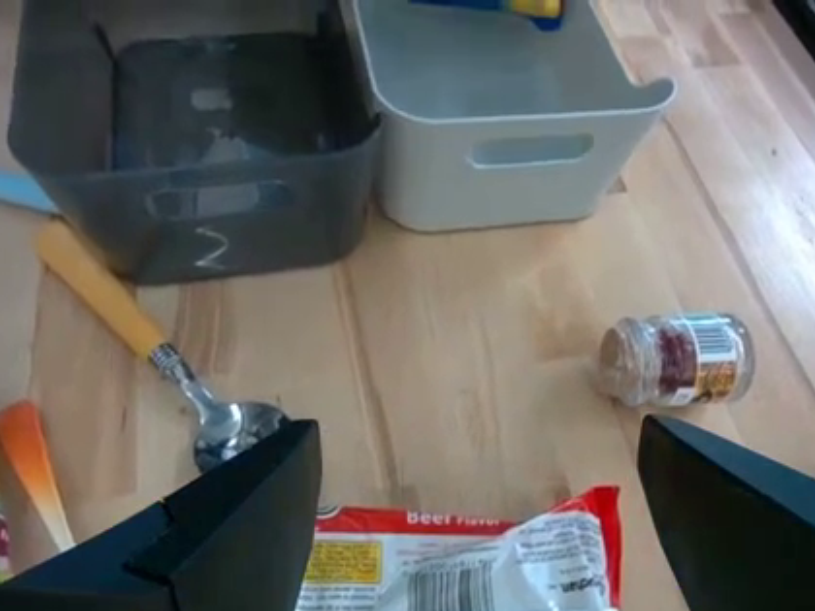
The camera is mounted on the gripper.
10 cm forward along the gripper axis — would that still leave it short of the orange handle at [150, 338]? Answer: Yes
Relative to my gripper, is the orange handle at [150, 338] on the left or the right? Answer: Left for the orange handle at [150, 338].
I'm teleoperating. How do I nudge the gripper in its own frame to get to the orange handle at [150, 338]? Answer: It's 13.7 cm left, 3.8 cm down and 16.5 cm forward in the gripper's frame.
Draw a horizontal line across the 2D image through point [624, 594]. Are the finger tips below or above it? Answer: In the 2D image, the finger tips are above point [624, 594].
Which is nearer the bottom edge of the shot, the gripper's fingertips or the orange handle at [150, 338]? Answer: The gripper's fingertips are nearer the bottom of the shot than the orange handle at [150, 338].
